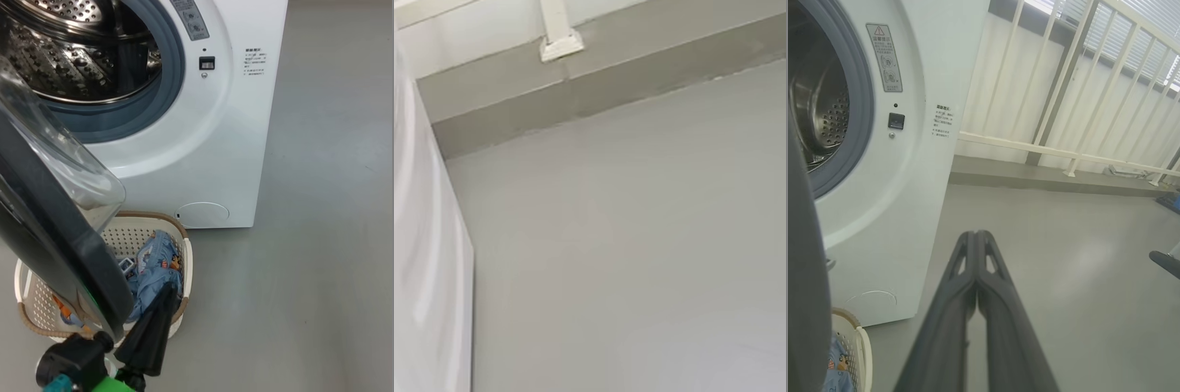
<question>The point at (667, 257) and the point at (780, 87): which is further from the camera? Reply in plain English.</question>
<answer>The point at (780, 87) is further.</answer>
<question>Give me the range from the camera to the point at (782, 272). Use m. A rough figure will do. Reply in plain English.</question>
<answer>The depth is 0.76 m.</answer>
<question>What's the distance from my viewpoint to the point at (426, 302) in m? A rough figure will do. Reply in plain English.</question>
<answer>It's roughly 0.58 m from the lens.</answer>
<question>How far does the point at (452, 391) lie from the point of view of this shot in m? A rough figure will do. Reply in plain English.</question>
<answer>Maybe 0.60 m.</answer>
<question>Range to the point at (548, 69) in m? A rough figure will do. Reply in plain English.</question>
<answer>1.19 m or so.</answer>
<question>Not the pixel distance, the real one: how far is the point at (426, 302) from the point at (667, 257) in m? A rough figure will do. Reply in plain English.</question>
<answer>About 0.33 m.</answer>
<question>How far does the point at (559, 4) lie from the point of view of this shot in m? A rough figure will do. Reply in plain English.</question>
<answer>Looks like 1.19 m.</answer>
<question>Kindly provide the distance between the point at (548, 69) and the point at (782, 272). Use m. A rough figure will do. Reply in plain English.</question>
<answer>I'd say 0.58 m.</answer>
